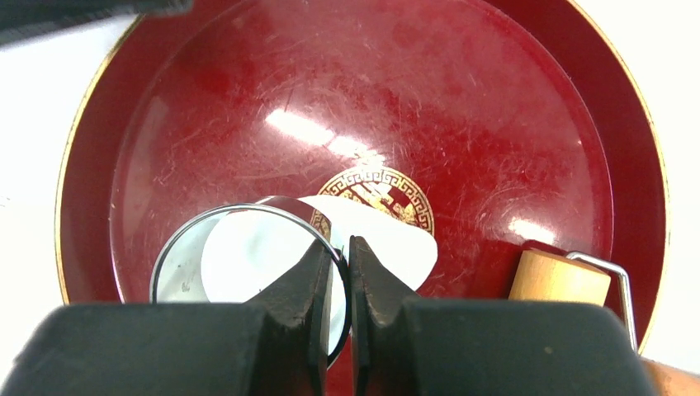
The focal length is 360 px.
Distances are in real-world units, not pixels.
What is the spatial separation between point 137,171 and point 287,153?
0.272ft

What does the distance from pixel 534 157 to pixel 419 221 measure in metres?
0.076

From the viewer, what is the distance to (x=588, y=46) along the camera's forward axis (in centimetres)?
18.4

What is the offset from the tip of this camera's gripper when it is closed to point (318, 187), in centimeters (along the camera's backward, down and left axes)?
(-5.0, -2.4, 1.3)

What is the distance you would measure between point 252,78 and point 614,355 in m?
0.197

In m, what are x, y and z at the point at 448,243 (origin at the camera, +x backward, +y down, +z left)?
(-0.204, 0.026, -0.058)

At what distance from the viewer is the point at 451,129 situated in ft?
0.663

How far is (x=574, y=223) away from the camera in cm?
20.8

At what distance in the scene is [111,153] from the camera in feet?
0.622

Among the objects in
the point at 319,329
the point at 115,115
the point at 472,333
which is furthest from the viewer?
the point at 115,115

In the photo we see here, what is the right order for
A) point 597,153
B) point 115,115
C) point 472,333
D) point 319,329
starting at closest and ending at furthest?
point 472,333
point 319,329
point 115,115
point 597,153

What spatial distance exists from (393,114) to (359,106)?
0.019 m

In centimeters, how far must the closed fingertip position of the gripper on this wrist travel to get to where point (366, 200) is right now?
5.6

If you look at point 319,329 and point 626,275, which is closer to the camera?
point 319,329

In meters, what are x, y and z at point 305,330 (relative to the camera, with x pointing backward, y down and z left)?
(-0.059, 0.022, 0.007)

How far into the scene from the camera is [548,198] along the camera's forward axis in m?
0.206

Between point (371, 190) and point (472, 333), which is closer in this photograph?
point (472, 333)

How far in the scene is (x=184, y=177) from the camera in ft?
0.643

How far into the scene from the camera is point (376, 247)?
200mm

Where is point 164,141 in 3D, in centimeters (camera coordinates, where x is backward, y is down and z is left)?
(-19.5, -3.1, 10.0)

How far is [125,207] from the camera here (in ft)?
0.641

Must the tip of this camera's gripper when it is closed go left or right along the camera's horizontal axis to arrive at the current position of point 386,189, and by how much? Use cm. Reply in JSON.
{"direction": "right", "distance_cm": 2.5}

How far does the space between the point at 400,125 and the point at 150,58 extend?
0.450ft

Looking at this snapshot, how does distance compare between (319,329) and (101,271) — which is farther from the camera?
(101,271)

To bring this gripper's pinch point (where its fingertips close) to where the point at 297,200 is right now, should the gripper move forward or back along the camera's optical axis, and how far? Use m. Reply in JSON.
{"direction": "forward", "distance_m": 0.045}

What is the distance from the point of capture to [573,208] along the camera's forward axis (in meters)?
0.207
